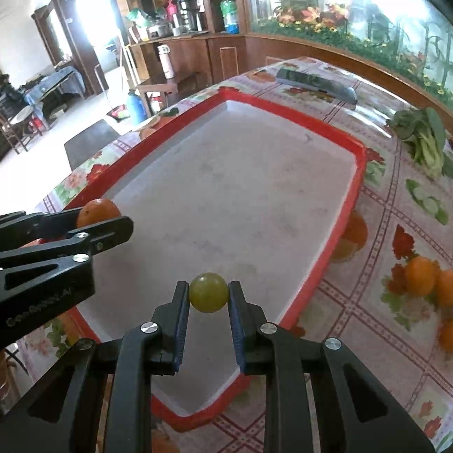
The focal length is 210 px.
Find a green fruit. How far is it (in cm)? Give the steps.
Position in the image: (208, 293)
Edge pixels: (208, 272), (208, 312)
Apparent size = 312 - 272 = 40 px
Physical size ~ 2.2 cm
Distance = focal length * physical size / apparent size = 210 * 2.2 / 40 = 11.6 cm
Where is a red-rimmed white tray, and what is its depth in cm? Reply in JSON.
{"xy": [245, 189], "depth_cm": 19.0}
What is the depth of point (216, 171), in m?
0.206
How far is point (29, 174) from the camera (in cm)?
174.0
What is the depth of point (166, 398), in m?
0.112
